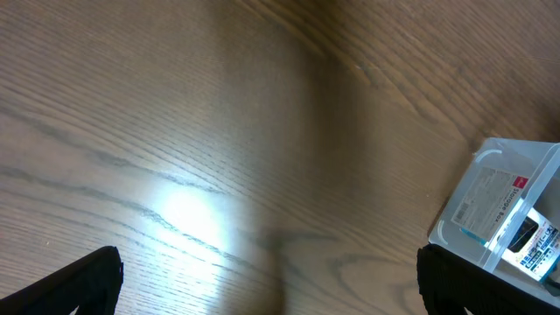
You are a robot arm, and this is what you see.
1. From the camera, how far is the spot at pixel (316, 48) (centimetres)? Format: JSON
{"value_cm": 30.6}
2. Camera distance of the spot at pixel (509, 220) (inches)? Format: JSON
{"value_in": 11.5}
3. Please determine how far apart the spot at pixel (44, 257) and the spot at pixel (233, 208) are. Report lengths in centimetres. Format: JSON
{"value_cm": 20.3}
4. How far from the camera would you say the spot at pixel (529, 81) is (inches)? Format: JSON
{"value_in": 14.6}
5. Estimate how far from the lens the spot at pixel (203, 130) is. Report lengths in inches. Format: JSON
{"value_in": 11.8}
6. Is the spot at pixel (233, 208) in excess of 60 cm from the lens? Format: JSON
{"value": false}
